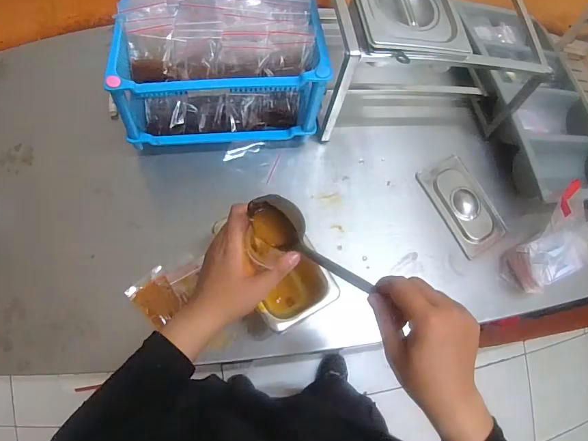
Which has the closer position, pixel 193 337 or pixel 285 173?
pixel 193 337

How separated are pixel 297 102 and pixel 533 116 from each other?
479 mm

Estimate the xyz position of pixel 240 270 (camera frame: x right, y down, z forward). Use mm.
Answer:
(-50, 48, 396)

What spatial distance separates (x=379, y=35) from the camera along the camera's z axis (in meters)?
0.54

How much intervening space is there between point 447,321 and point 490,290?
42.9 centimetres

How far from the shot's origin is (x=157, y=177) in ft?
2.21

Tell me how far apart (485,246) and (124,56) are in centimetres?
65.9

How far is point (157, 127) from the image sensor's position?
2.208 ft

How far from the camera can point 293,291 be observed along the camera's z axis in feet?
2.04

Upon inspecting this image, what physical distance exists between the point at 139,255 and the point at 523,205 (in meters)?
0.71

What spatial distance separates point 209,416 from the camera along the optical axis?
1.200 feet

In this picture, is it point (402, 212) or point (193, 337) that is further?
point (402, 212)

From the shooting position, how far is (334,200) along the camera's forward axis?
0.68 meters

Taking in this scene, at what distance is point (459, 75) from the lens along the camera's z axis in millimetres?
793

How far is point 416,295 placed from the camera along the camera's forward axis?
0.31m

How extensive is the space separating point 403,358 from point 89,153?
614 mm

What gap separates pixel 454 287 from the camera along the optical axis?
2.178ft

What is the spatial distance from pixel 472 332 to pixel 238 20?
0.52 meters

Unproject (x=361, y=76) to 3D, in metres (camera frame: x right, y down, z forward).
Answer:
(0.152, -0.316, 0.877)

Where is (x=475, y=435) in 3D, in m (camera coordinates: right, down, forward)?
(0.156, 0.173, 0.293)
